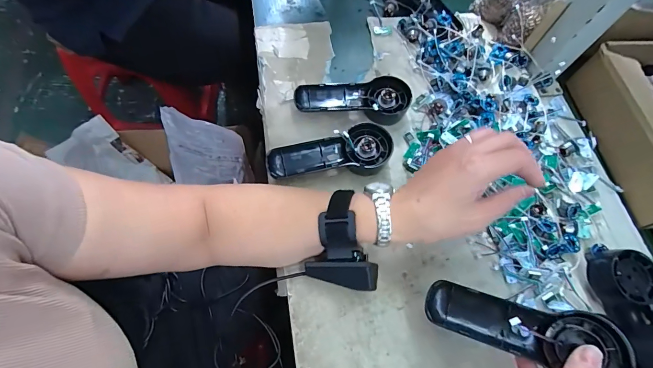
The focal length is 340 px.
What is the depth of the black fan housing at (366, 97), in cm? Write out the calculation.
Endpoints: (293, 100), (411, 100)
Real size ≈ 15.6 cm
Size in pixels = 411 - 293 = 118 px
Depth = focal length × real size / size in pixels = 340 × 15.6 / 118 = 44.9 cm
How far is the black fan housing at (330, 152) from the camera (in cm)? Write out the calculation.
Endpoints: (267, 153), (393, 148)
Real size ≈ 15.3 cm
Size in pixels = √((393 - 267)² + (153 - 148)²) = 126 px
Depth = focal length × real size / size in pixels = 340 × 15.3 / 126 = 41.3 cm
